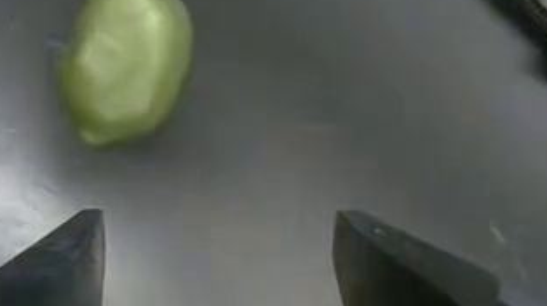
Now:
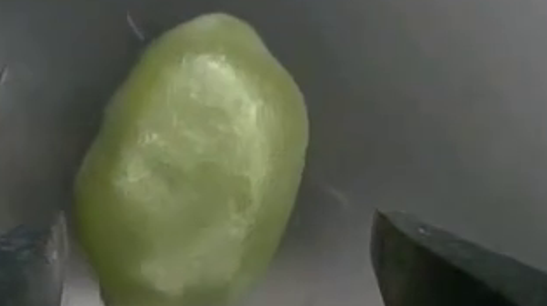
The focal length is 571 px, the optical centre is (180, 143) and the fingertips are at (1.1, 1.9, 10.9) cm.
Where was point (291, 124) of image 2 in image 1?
[179, 27]
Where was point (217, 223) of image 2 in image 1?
[137, 80]
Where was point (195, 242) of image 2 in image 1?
[125, 91]
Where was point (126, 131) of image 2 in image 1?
[85, 32]
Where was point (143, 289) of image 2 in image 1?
[97, 120]
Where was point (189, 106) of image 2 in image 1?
[118, 16]
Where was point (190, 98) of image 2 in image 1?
[120, 11]
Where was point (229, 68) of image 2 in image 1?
out of view
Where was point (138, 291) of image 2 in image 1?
[94, 121]
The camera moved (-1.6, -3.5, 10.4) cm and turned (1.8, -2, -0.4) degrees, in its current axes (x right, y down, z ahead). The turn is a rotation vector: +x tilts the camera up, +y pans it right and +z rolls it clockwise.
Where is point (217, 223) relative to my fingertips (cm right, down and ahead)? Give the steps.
In image 1: (137, 80)
Lens distortion: small
Without the rotation = (137, 80) rotated by (-1.8, 2, 0.4) degrees = (157, 98)
Shift in y = 98 − 223 = -125 px
Pixels from centre = 98 − 143 = -45 px
Depth = (focal length × move down − pixels from centre × move ahead) ÷ shift = (571 × (-3.5) − (-45) × 10.4) ÷ (-125) = (-1998.5 − (-468)) ÷ (-125) = -1530.5 ÷ (-125) = 12.2 cm
Right of the camera = (x − centre x) × depth ÷ focal length = (217 − 180) × 12.2 ÷ 571 = 0.8 cm
Down from the camera = (y − centre y) × depth ÷ focal length = (223 − 143) × 12.2 ÷ 571 = 1.7 cm
Offset = (right, down, depth) − fingertips = (0.8, 1.7, 12.2) − (1.1, 1.9, 10.9) = (-0.3, -0.2, 1.3) cm
Between the fingers? maybe
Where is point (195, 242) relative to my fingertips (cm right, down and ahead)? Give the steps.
In image 1: (125, 91)
Lens distortion: small
Without the rotation = (125, 91) rotated by (-1.8, 2, 0.4) degrees = (145, 109)
Shift in y = 109 − 242 = -133 px
Pixels from centre = 109 − 143 = -34 px
Depth = (focal length × move down − pixels from centre × move ahead) ÷ shift = (571 × (-3.5) − (-34) × 10.4) ÷ (-133) = (-1998.5 − (-353.6)) ÷ (-133) = -1644.9 ÷ (-133) = 12.4 cm
Right of the camera = (x − centre x) × depth ÷ focal length = (195 − 180) × 12.4 ÷ 571 = 0.3 cm
Down from the camera = (y − centre y) × depth ÷ focal length = (242 − 143) × 12.4 ÷ 571 = 2.1 cm
Offset = (right, down, depth) − fingertips = (0.3, 2.1, 12.4) − (1.1, 1.9, 10.9) = (-0.8, 0.2, 1.5) cm
Between the fingers? maybe
